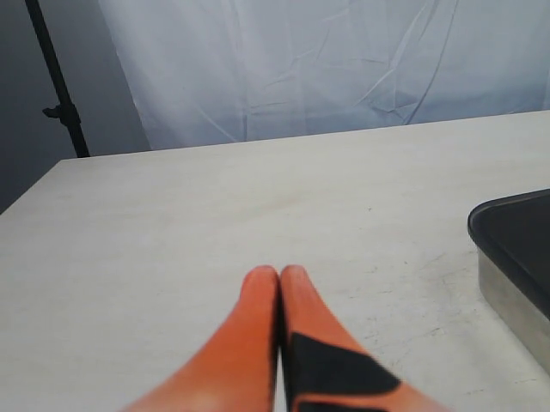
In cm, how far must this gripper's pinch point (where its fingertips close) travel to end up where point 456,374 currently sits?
24.0

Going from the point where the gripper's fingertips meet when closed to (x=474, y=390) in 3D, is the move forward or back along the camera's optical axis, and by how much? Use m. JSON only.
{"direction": "forward", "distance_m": 0.166}

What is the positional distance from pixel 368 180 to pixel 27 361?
0.405 meters

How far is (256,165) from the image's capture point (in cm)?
61.6

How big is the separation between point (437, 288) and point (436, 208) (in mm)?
127

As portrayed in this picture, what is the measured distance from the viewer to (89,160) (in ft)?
2.329

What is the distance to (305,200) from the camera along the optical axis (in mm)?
517

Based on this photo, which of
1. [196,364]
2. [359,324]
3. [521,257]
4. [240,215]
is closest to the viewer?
[196,364]

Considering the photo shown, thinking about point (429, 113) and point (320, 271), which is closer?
point (320, 271)

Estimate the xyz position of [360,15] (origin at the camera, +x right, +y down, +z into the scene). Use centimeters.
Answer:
(13.3, -26.3, 65.2)

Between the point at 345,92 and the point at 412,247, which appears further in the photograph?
the point at 345,92

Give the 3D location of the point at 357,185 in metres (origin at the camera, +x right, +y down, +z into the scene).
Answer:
(0.105, -0.002, 0.532)

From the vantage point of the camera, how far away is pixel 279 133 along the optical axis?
0.766 meters

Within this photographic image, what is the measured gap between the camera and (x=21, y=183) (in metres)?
1.040

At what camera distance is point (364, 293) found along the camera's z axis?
373mm

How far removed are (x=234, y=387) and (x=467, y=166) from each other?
1.785 feet

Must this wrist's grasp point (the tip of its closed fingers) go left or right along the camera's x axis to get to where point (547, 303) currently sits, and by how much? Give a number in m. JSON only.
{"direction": "right", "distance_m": 0.171}

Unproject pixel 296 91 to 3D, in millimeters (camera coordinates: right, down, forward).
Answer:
(40, -164, 719)

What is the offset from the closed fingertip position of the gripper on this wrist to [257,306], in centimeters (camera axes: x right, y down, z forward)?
(-0.5, -0.6, -2.8)

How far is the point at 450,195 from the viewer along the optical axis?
0.489 meters

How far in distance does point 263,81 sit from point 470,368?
21.24 inches

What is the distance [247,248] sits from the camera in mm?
450

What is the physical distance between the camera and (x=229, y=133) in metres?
0.776

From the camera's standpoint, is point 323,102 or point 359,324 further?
point 323,102

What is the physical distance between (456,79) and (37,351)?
678mm

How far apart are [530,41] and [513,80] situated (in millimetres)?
62

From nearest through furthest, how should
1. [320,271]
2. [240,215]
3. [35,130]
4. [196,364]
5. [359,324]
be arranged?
[196,364] < [359,324] < [320,271] < [240,215] < [35,130]
